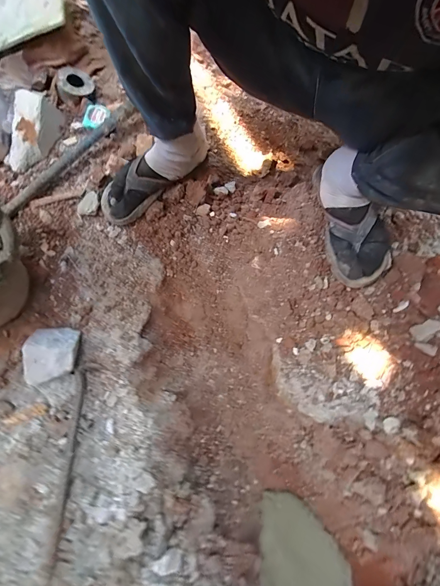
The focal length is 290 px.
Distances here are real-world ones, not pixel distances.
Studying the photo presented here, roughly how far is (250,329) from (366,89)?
1.425 feet

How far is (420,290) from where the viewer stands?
546 mm

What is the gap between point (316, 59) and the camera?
35.9 centimetres

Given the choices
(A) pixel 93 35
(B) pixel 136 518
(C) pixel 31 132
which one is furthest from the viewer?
(A) pixel 93 35

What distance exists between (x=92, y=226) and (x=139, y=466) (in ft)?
1.584

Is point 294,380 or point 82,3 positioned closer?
point 294,380

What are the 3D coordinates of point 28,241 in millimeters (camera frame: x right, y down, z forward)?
(-404, -109, 612)

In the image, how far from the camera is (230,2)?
0.311m

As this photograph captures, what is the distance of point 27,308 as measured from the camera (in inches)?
22.82

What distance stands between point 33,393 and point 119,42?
0.549m

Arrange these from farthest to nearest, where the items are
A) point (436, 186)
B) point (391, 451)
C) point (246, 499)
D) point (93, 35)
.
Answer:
point (93, 35) → point (246, 499) → point (391, 451) → point (436, 186)

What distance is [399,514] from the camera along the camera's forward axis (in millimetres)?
475

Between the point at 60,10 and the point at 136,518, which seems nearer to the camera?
the point at 136,518

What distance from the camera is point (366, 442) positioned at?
0.512m

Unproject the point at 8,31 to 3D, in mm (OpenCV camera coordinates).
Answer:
(-492, -609, 672)

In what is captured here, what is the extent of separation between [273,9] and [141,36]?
6.03 inches

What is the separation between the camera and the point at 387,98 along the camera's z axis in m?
0.313

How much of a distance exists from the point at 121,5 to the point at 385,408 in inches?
26.02

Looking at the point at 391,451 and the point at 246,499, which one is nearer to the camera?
the point at 391,451

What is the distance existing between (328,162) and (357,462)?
1.833 feet

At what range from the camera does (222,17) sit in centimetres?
32.8

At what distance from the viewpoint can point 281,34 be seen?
0.343 metres

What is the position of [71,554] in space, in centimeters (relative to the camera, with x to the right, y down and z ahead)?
(-21.5, 37.7, 41.7)
